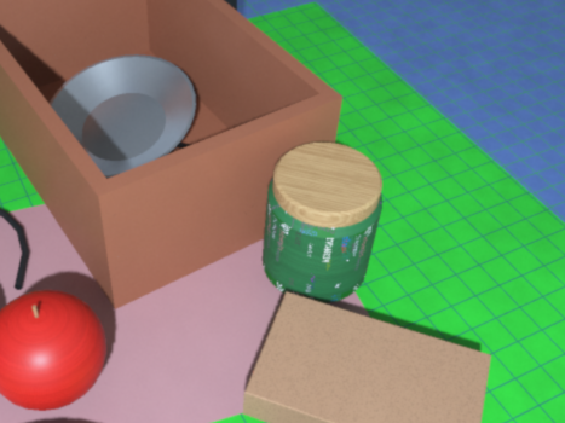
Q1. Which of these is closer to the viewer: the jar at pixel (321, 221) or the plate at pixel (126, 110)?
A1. jar

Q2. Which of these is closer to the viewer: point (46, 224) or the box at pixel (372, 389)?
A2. box at pixel (372, 389)

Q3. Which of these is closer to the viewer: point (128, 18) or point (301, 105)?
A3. point (301, 105)

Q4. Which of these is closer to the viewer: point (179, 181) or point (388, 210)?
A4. point (179, 181)

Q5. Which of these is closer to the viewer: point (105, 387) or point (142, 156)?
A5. point (105, 387)

